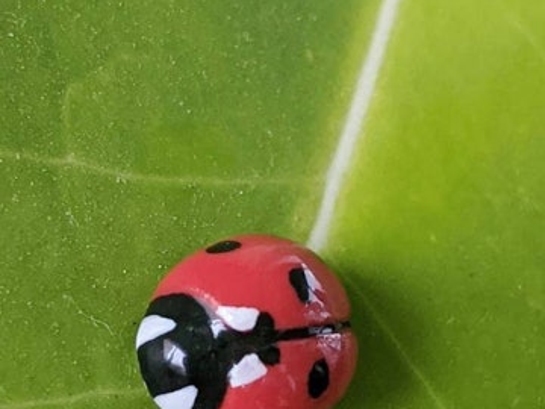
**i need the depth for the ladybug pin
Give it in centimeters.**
10.7 centimetres

